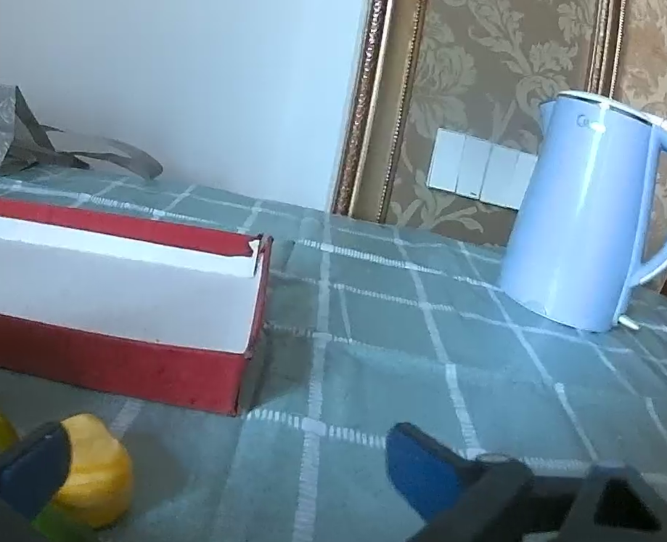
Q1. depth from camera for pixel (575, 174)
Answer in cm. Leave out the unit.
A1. 51.3

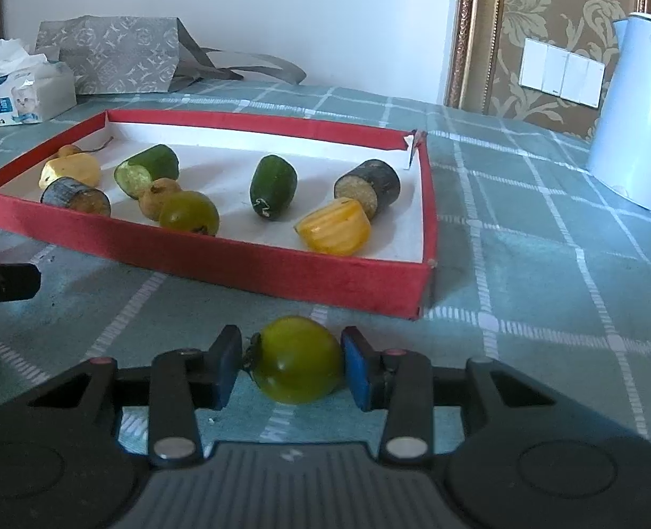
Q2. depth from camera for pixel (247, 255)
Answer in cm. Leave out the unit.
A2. 18.4

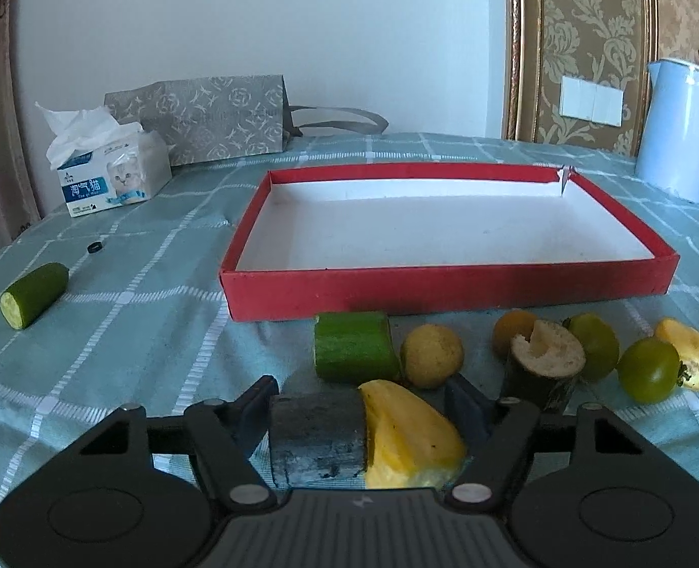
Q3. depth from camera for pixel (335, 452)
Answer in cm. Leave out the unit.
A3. 10.8

